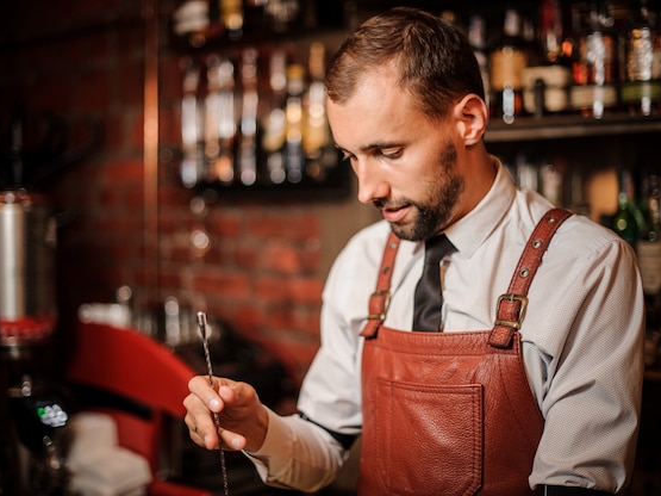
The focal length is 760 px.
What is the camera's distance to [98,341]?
223 centimetres

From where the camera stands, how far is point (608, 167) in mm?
1980

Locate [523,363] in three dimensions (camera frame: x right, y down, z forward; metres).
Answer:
(0.33, 0.20, 1.30)

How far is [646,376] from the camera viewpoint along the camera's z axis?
171cm

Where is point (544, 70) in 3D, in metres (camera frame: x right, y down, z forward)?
(0.52, -0.43, 1.82)

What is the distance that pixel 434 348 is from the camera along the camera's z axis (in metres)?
1.37

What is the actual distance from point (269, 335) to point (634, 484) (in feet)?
4.29

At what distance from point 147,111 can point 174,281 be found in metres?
0.67

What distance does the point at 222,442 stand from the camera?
4.29 ft

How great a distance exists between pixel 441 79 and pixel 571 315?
466mm

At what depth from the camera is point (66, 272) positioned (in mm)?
3349

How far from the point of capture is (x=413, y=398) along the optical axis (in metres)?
1.38

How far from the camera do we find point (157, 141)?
293 cm

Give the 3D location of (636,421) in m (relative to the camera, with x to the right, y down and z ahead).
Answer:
(0.50, 0.28, 1.23)

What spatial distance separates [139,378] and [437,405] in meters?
1.04

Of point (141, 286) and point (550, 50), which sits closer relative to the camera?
point (550, 50)

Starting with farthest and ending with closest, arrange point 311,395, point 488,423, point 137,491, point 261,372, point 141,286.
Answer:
1. point 141,286
2. point 261,372
3. point 137,491
4. point 311,395
5. point 488,423

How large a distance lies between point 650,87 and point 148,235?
1953 mm

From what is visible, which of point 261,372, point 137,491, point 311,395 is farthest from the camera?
point 261,372

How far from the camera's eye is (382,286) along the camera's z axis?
1.53 metres

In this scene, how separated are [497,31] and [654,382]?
100 centimetres

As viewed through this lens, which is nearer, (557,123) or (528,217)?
(528,217)
